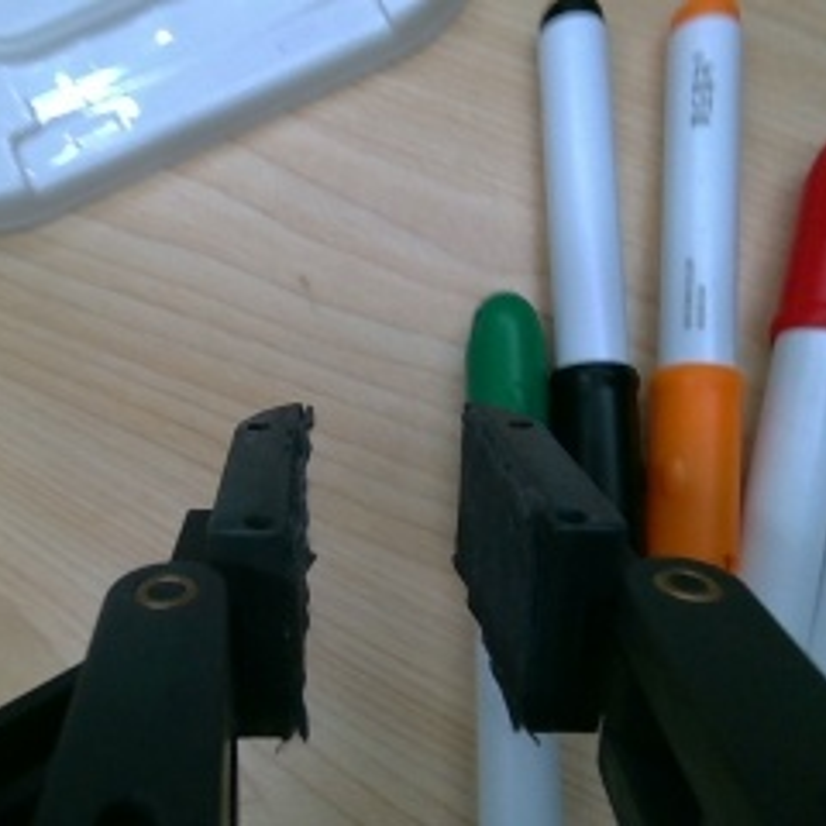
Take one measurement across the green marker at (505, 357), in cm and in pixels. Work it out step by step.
Actual size ≈ 1.6 cm
Opposite edges: (466, 357), (545, 357)
Size in pixels = 545 - 466 = 79 px
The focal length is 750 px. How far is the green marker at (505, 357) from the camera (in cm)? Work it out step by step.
Distance = focal length × actual size / size in pixels = 750 × 1.6 / 79 = 15.2 cm
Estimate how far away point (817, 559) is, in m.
0.137
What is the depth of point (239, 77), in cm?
17.6
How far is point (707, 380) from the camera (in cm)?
14.3
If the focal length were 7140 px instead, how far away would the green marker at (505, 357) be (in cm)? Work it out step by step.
Distance = focal length × actual size / size in pixels = 7140 × 1.6 / 79 = 144.6 cm
